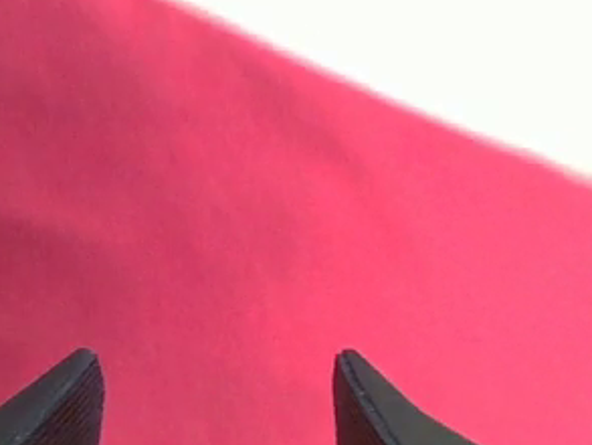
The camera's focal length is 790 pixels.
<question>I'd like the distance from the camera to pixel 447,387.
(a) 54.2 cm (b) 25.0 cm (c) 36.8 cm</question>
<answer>b</answer>
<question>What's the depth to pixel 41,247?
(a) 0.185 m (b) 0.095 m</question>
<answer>a</answer>
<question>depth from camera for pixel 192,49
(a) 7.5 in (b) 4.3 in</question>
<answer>a</answer>
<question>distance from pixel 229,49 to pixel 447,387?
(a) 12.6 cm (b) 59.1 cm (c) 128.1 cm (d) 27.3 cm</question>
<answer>a</answer>
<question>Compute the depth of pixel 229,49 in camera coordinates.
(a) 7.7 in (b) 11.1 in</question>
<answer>a</answer>
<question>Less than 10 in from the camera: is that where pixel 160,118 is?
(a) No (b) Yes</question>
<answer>b</answer>
